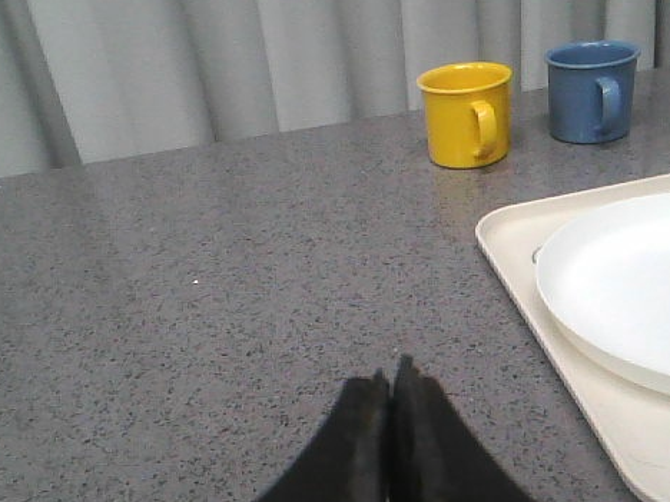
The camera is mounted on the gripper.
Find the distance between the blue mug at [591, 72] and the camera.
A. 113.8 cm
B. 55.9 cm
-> B
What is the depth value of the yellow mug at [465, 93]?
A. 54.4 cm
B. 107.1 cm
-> A
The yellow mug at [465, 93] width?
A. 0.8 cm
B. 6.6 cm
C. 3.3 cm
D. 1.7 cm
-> B
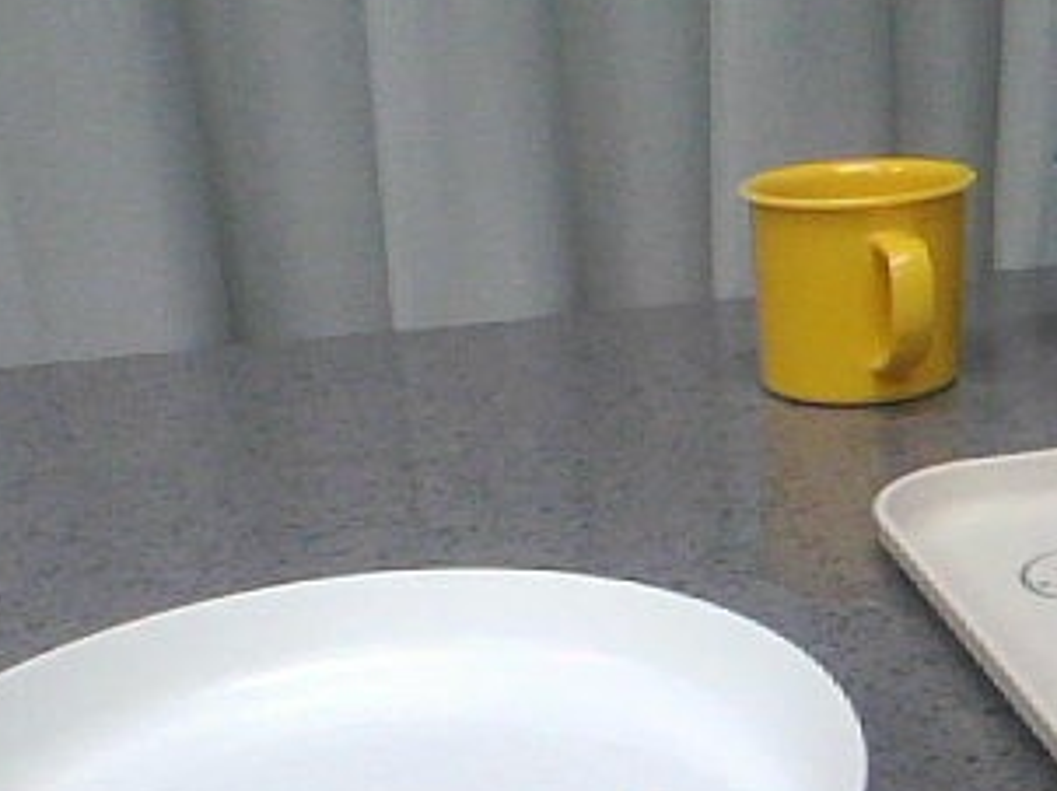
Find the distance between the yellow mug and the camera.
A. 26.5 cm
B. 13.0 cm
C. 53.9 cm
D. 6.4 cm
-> C
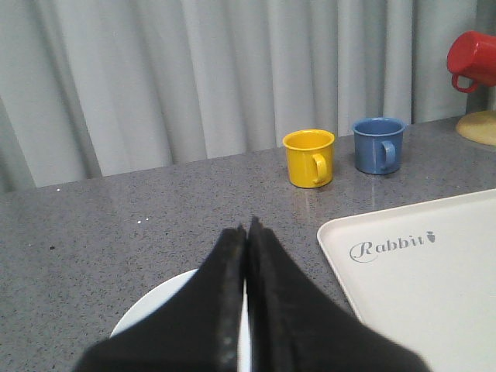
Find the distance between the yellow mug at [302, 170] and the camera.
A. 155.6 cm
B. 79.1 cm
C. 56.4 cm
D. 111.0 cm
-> C
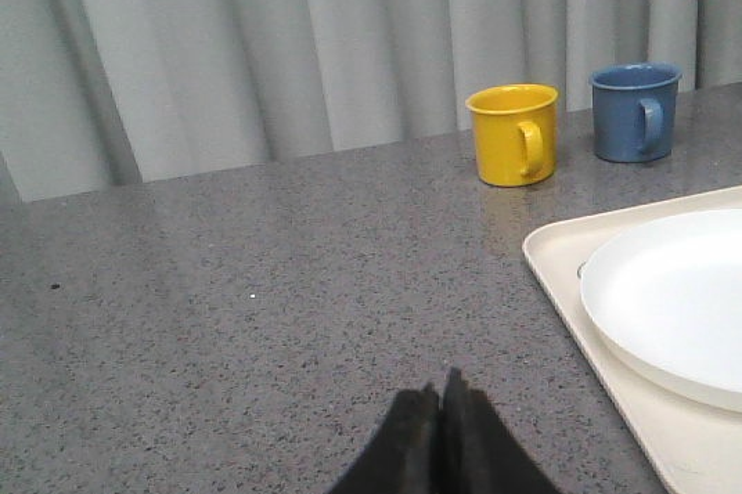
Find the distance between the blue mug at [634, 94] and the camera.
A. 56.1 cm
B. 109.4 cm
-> A
